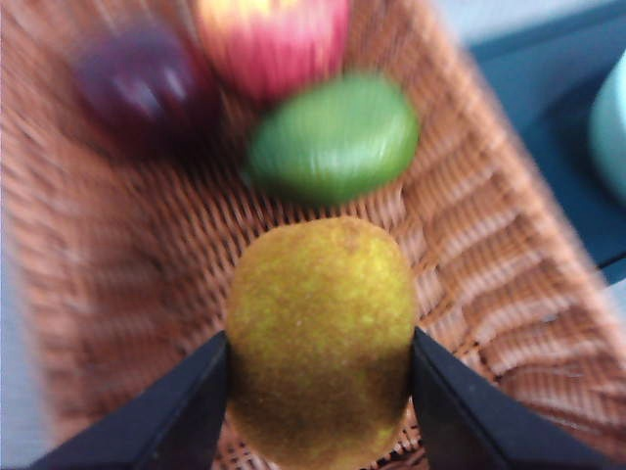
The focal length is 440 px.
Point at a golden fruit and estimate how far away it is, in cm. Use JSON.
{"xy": [319, 338], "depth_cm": 10.3}
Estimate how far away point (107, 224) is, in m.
0.193
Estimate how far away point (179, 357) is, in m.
0.196
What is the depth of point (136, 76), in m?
0.178
